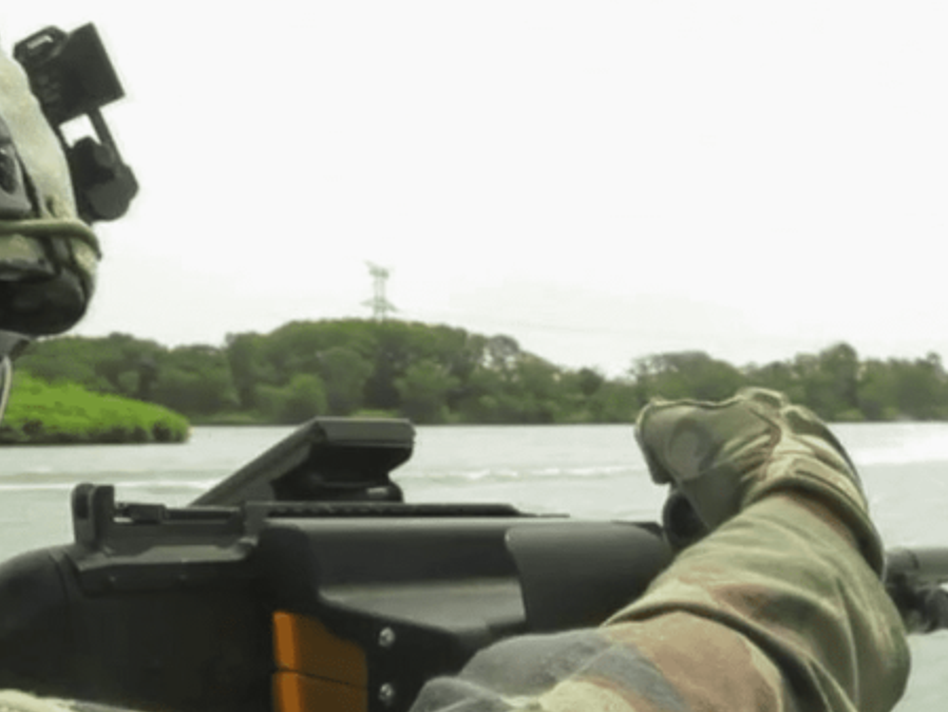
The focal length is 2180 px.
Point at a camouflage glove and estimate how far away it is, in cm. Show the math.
Position in the image: (750, 461)
Edges: (636, 432), (864, 493)
Size in pixels = sqrt((864 - 636)^2 + (493 - 432)^2) = 236 px
Actual size: about 10.1 cm
Depth = focal length * actual size / size in pixels = 2180 * 10.1 / 236 = 93.3 cm
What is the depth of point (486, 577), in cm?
114.1
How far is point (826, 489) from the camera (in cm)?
85.9
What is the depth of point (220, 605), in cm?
110.0
